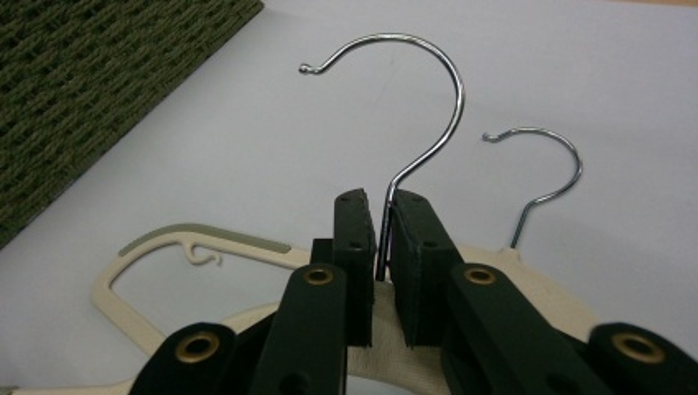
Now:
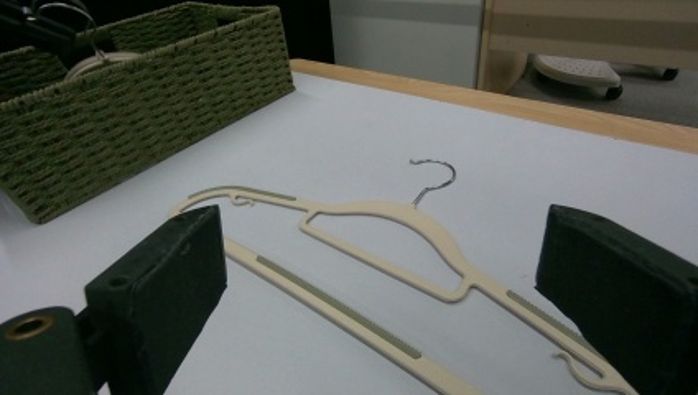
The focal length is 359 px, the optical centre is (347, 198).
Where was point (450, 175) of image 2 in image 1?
[571, 167]
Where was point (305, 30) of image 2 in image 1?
out of view
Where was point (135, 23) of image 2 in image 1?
out of view
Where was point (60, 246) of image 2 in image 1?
out of view
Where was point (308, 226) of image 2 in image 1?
hidden
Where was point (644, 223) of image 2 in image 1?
out of view
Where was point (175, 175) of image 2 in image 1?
[101, 202]
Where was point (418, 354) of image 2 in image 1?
out of view
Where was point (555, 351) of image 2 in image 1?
out of view
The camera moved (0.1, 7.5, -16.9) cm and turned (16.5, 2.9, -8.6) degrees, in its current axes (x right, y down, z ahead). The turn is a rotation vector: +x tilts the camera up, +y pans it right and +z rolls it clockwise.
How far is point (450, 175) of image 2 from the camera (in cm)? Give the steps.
Match in image 1: (571, 167)
Lens distortion: small
Without the rotation = (571, 167) rotated by (-16.5, -2.9, 8.6) degrees = (547, 303)
Parallax in y = 303 - 175 = 128 px
Pixels from centre = 303 - 198 = 105 px
Depth = (focal length · move down - pixels from centre · move ahead) / parallax = (359 · 7.5 - 105 · (-16.9)) / 128 = (2692.5 - (-1774.5)) / 128 = 4467 / 128 = 34.9 cm
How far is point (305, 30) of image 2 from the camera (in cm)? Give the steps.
Match in image 1: out of view, so can't triangulate
Depth by eye ≈ 148.5 cm
